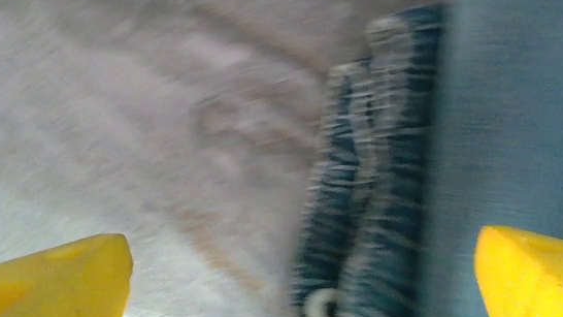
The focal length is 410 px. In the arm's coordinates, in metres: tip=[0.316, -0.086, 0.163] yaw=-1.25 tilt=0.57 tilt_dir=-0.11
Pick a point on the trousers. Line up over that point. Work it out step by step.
Trousers: pixel (526, 109)
Going straight down, the gripper lands at: (233, 177)
Offset right in the picture ≈ 0.119 m
Offset up in the picture ≈ 0.036 m
Picture right, in the arm's axes = (cos(yaw), sin(yaw)) = (cos(-1.25), sin(-1.25)) = (0.315, -0.949)
Picture up, in the arm's axes = (-sin(yaw), cos(yaw)) = (0.949, 0.315)
Move = offset right · picture right + offset up · picture up = 0.119 · (0.315, -0.949) + 0.036 · (0.949, 0.315) = (0.072, -0.102) m
New position = tip + move = (0.316, -0.086) + (0.072, -0.102) = (0.388, -0.188) m
Length of the move = √(0.072² + (-0.102)²) = 0.125 m
Lined up already (within 0.02 m)? 0.125 ≥ 0.02, so no
